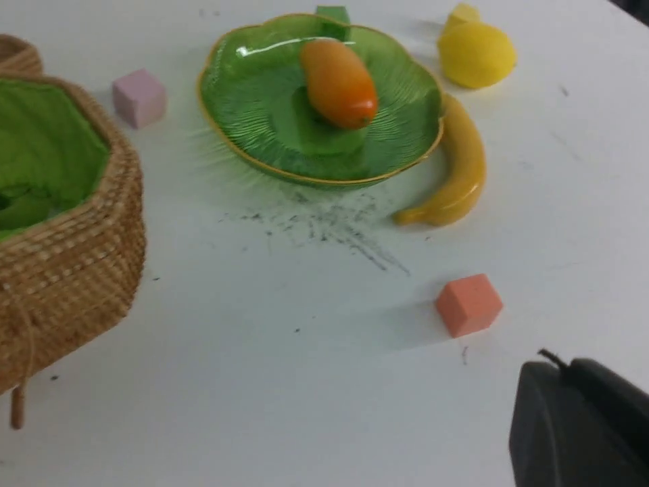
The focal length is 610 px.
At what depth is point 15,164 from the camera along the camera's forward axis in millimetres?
471

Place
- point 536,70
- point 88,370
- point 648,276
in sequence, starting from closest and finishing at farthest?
1. point 88,370
2. point 648,276
3. point 536,70

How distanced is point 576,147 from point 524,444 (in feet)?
2.155

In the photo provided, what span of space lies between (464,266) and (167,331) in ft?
0.895

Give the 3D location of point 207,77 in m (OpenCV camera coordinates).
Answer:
(-0.116, -0.165, 0.609)

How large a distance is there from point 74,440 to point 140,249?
0.139m

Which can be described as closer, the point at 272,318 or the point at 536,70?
the point at 272,318

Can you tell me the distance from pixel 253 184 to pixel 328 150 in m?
0.084

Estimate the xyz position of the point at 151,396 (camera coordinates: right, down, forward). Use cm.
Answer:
(-12.3, 10.8, 43.3)

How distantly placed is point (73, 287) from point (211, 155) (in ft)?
0.778

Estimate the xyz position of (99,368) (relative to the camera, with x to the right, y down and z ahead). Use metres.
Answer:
(-0.162, 0.090, 0.438)

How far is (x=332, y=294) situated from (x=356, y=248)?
5.8cm

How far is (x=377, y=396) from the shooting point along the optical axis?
1.535 feet

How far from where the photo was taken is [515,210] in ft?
2.042

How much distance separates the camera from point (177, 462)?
40.8cm

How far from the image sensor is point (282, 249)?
21.31 inches

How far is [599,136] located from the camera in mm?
719

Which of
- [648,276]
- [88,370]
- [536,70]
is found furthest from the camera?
[536,70]

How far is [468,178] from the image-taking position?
57.0 centimetres

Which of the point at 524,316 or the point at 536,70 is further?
the point at 536,70

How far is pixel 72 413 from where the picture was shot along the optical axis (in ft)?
1.359

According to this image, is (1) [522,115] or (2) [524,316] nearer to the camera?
(2) [524,316]

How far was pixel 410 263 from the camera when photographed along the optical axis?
55.7 cm
